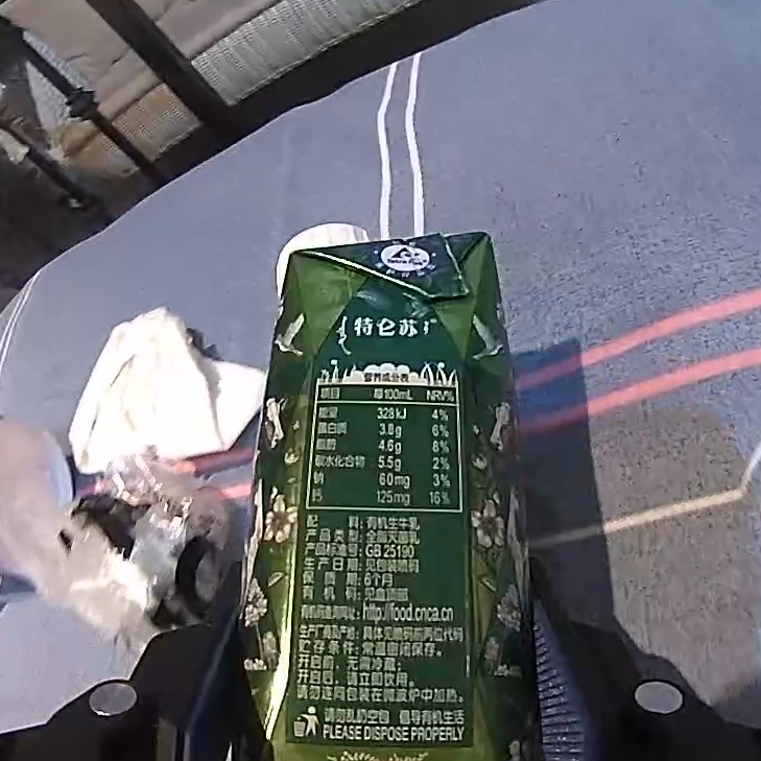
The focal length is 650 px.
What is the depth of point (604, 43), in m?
0.212
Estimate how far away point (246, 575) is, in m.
0.098
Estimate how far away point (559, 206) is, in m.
0.187
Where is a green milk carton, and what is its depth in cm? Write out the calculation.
Location: (387, 517)
Edges: (249, 543), (527, 556)
Size in the image = √((527 − 249)² + (556 − 543)²) = 278 px
Actual size ≈ 4.3 cm
Distance from the camera = focal length × actual size ÷ size in the image = 650 × 4.3 ÷ 278 = 10.1 cm
